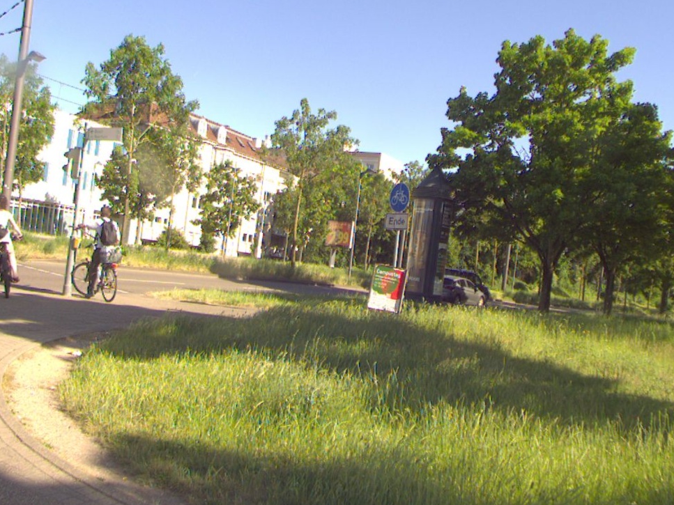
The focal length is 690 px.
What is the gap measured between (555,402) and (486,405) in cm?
222

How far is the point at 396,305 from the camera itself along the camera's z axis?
13.9 meters

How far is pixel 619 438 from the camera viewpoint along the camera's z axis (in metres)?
5.91

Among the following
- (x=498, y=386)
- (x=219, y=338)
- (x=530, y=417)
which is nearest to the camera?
(x=530, y=417)

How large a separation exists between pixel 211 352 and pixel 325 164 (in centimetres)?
2535

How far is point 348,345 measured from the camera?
916 cm

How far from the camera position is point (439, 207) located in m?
25.7

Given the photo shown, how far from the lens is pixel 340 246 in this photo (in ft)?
249

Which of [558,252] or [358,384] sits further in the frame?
[558,252]

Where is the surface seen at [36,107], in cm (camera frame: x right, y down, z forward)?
(-1403, -651, 3181)

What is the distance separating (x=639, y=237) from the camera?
28723 millimetres

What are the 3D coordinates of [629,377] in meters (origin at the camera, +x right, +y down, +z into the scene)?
(4.56, 1.88, 10.88)

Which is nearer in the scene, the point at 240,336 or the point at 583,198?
the point at 240,336

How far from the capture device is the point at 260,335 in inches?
363

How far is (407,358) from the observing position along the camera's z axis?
30.0 ft

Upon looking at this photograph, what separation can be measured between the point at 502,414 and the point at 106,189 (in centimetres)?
5365

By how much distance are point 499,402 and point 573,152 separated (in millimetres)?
21180

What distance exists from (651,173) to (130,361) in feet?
75.1

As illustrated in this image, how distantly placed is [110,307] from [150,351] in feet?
17.5

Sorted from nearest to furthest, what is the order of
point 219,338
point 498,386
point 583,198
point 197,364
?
1. point 197,364
2. point 498,386
3. point 219,338
4. point 583,198

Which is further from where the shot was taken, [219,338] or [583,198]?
[583,198]

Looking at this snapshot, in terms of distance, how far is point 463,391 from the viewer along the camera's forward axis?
7.10 m

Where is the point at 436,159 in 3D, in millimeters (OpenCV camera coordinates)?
(3759, -3414, 26382)
